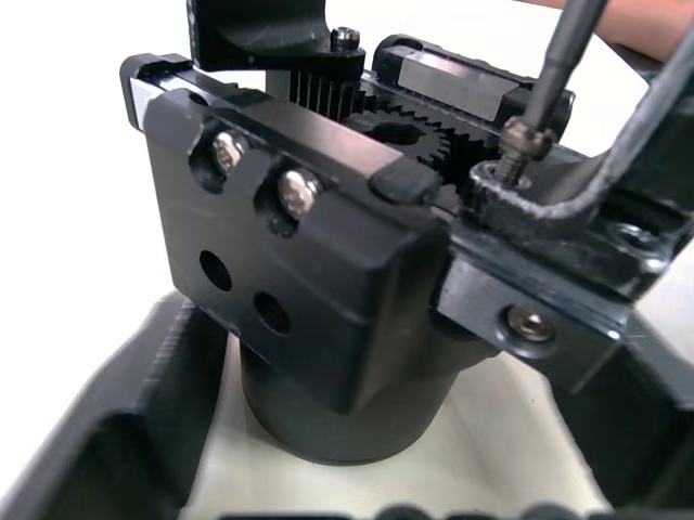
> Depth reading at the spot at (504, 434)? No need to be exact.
4 in
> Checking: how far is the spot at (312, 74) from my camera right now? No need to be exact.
3 in
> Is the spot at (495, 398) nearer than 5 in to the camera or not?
Yes
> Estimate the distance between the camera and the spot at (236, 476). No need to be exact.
3 in
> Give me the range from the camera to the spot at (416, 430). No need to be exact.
3 in
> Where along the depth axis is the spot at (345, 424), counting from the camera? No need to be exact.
3 in
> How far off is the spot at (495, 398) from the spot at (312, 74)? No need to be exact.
3 in
